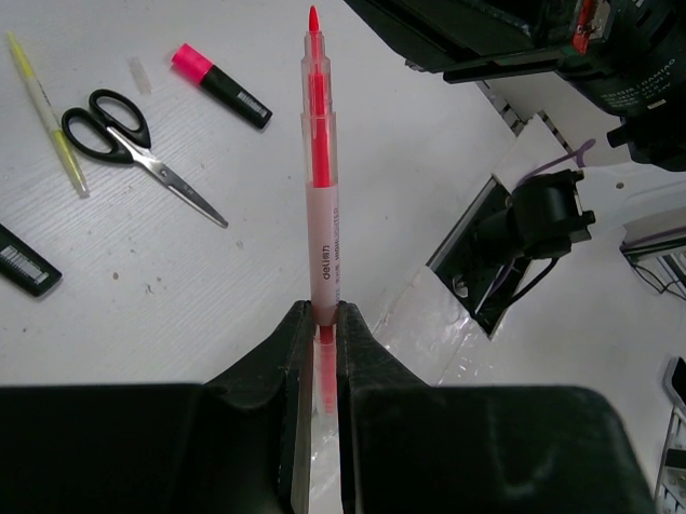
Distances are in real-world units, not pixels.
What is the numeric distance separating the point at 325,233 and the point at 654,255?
0.82 meters

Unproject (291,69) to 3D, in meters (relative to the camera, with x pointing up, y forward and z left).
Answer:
(0.214, 0.486, 0.059)

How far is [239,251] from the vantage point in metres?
0.40

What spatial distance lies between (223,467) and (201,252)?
1.172ft

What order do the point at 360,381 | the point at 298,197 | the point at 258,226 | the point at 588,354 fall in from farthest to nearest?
1. the point at 588,354
2. the point at 298,197
3. the point at 258,226
4. the point at 360,381

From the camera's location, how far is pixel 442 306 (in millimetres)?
499

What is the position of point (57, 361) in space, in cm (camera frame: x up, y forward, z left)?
(-7.7, 30.8, 21.0)

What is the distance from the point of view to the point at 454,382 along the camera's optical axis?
479 millimetres

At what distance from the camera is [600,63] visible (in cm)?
17.6

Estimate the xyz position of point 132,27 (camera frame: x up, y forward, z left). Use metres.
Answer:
(0.219, 0.405, 0.202)

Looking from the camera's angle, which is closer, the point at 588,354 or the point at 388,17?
the point at 388,17

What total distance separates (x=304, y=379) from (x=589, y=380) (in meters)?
0.65

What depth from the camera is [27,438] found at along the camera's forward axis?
0.03m

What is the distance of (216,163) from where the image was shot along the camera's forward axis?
16.17 inches

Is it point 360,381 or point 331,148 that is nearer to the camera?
point 360,381

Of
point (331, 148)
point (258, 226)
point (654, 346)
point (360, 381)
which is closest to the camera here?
point (360, 381)

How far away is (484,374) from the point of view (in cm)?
50.5

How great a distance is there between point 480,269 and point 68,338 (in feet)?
1.48

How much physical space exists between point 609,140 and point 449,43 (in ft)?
0.52

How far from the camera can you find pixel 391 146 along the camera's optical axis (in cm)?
53.1

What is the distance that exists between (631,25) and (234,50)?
0.39 metres

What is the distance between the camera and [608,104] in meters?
0.21

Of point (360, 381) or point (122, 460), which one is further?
point (360, 381)
